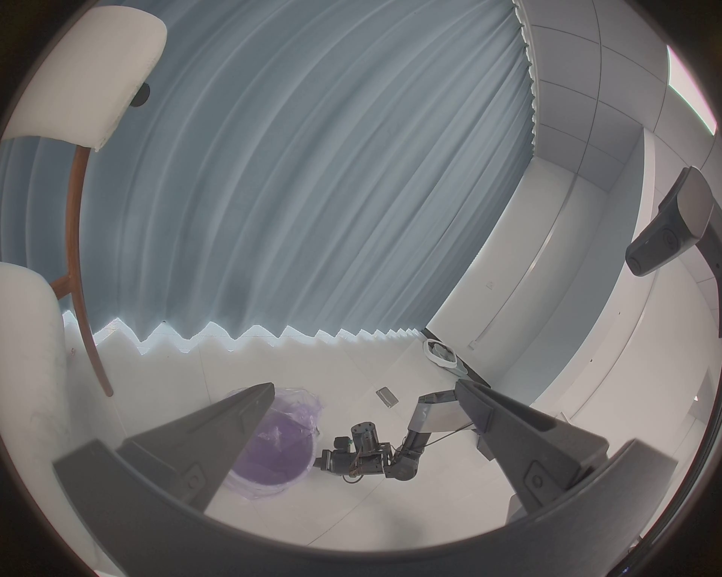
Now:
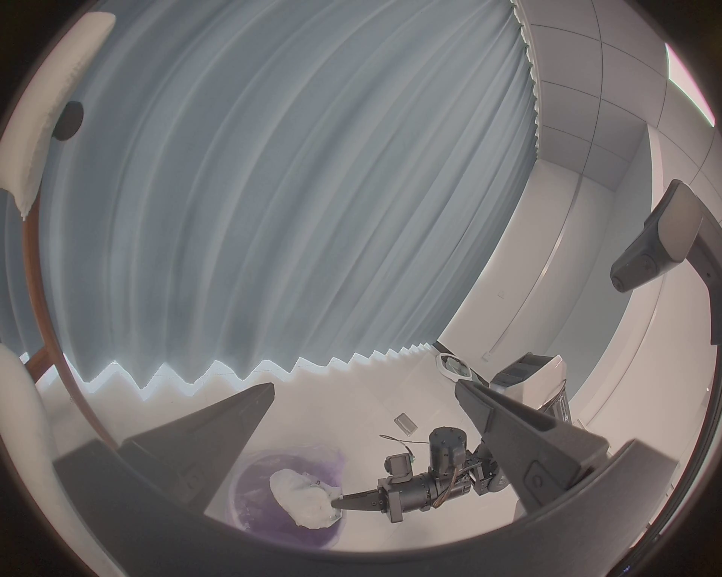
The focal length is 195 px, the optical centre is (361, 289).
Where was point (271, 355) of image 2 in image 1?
[262, 320]
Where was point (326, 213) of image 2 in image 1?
[317, 190]
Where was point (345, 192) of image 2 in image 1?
[334, 173]
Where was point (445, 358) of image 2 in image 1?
[431, 344]
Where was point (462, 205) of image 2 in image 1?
[449, 193]
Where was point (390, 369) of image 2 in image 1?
[378, 350]
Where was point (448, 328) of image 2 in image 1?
[436, 316]
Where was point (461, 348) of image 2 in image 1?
[448, 336]
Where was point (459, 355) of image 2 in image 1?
[446, 342]
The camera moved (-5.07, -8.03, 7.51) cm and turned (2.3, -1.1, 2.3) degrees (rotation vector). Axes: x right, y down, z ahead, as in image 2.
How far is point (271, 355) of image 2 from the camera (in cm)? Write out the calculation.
Match in image 1: (262, 320)
Lens distortion: too large to triangulate
Depth by eye ≈ 78.2 cm
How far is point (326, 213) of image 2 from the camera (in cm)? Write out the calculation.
Match in image 1: (317, 190)
Lens distortion: too large to triangulate
Depth by eye ≈ 60.3 cm
